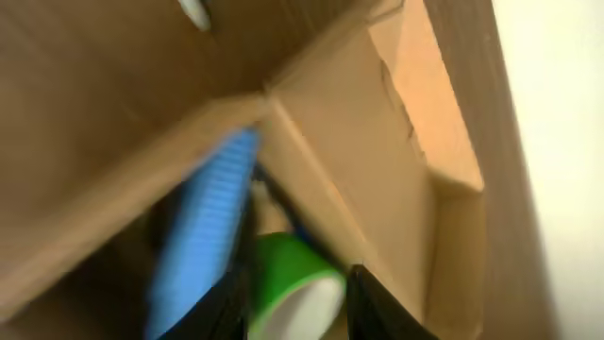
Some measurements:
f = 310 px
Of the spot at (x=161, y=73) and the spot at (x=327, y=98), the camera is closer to the spot at (x=327, y=98).
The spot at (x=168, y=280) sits 15 cm from the camera.
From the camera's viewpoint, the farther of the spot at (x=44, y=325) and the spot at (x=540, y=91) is the spot at (x=540, y=91).
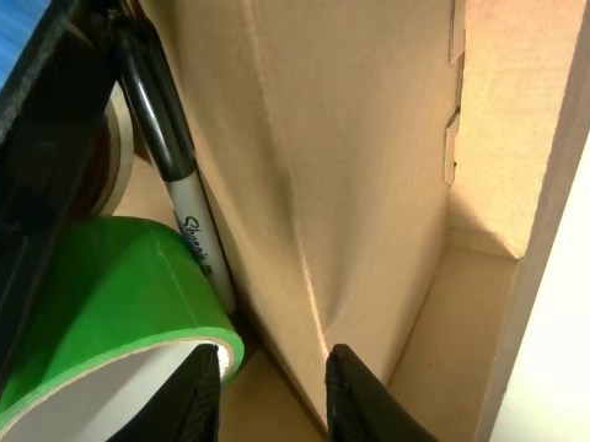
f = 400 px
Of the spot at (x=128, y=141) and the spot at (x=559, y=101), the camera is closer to the spot at (x=128, y=141).
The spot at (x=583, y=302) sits 41 cm from the camera.
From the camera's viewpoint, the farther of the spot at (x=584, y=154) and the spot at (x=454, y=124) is the spot at (x=584, y=154).
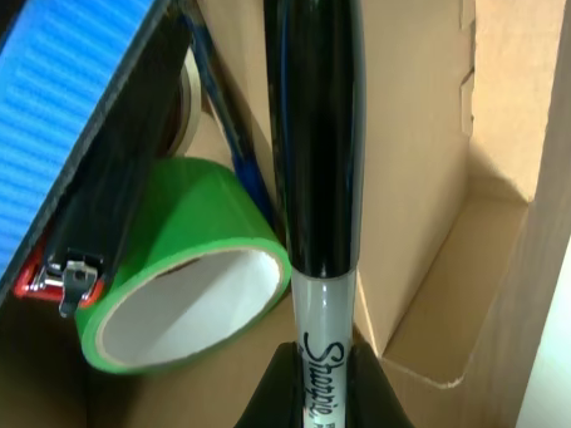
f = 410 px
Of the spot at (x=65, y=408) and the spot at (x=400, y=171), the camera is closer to the spot at (x=400, y=171).
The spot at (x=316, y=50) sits 6 cm from the camera.
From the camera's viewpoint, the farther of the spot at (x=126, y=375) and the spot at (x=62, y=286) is the spot at (x=126, y=375).
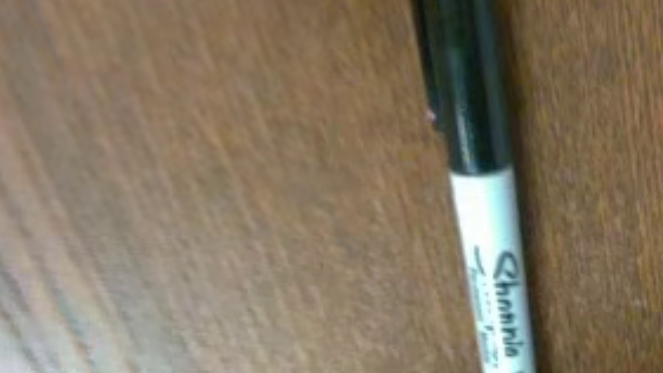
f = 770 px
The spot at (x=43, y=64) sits 15 cm from the camera.
